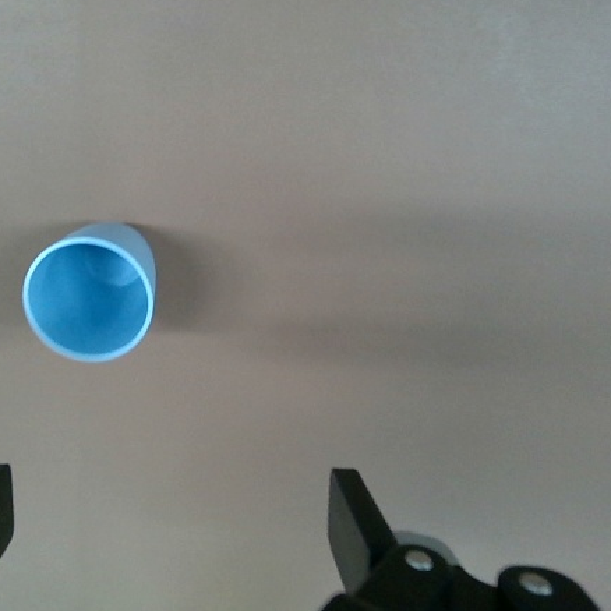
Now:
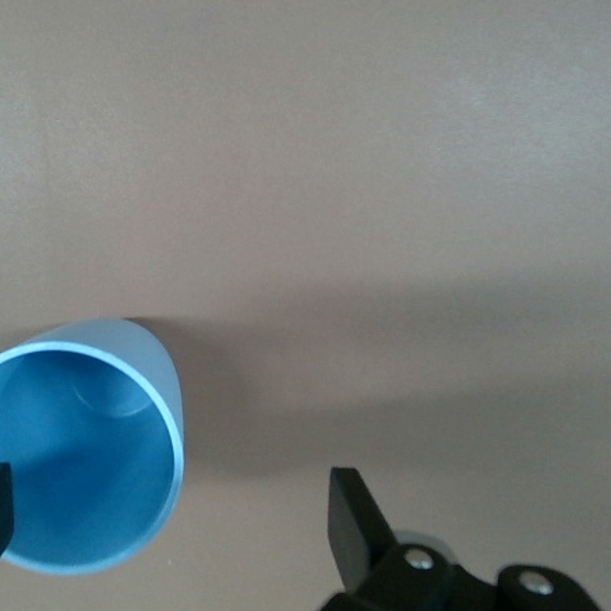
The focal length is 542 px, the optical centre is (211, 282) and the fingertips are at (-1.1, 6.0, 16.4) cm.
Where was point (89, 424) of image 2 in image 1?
[96, 290]
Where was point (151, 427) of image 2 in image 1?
[136, 293]
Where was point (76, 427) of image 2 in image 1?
[88, 289]
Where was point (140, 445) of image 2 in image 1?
[128, 303]
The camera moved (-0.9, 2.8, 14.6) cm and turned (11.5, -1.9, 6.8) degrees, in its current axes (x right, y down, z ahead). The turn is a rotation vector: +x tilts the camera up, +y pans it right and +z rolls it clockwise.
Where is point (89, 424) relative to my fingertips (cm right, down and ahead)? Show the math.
Match in image 1: (96, 290)
Lens distortion: small
Corrected for the turn = (96, 290) rotated by (-11.5, 1.9, -6.8) degrees = (120, 413)
Shift in x = 120 - 89 = 31 px
Pixels from centre = 120 - 211 = -91 px
Depth = (focal length · move right - pixels from centre · move ahead) / shift = (542 · (-0.9) - (-91) · 14.6) / 31 = (-487.8 - (-1328.6)) / 31 = 840.8 / 31 = 27.1 cm
Right of the camera = (x - centre x) · depth / focal length = (89 - 211) · 27.1 / 542 = -6.1 cm
Down from the camera = (y - centre y) · depth / focal length = (424 - 282) · 27.1 / 542 = 7.1 cm
Offset = (right, down, depth) - fingertips = (-6.1, 7.1, 27.1) - (-1.1, 6.0, 16.4) = (-5.0, 1.1, 10.7) cm
Between the fingers? no
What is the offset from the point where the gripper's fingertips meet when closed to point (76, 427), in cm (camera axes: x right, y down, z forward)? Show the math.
Match in image 1: (88, 289)
Lens distortion: small
Corrected for the turn = (88, 289) rotated by (-11.5, 1.9, -6.8) degrees = (112, 413)
Shift in x = 112 - 76 = 36 px
Pixels from centre = 112 - 211 = -99 px
Depth = (focal length · move right - pixels from centre · move ahead) / shift = (542 · (-0.9) - (-99) · 14.6) / 36 = (-487.8 - (-1445.4)) / 36 = 957.6 / 36 = 26.6 cm
Right of the camera = (x - centre x) · depth / focal length = (76 - 211) · 26.6 / 542 = -6.6 cm
Down from the camera = (y - centre y) · depth / focal length = (427 - 282) · 26.6 / 542 = 7.1 cm
Offset = (right, down, depth) - fingertips = (-6.6, 7.1, 26.6) - (-1.1, 6.0, 16.4) = (-5.5, 1.1, 10.2) cm
Between the fingers? no
